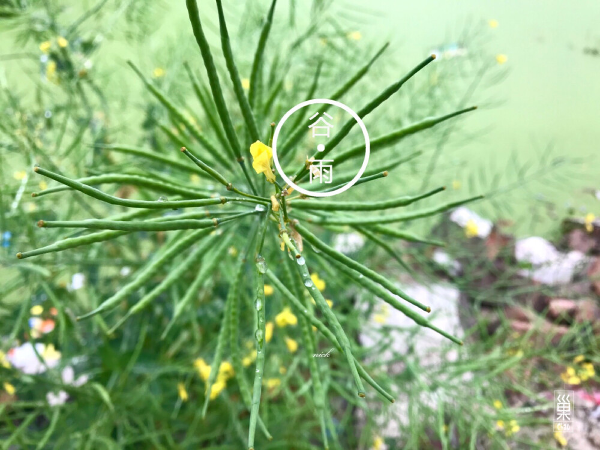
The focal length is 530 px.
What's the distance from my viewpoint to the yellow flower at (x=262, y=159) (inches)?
6.7 inches
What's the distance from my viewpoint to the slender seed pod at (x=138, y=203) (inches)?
6.5 inches
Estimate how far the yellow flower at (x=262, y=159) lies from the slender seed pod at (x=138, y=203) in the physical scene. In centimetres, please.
4.1 centimetres
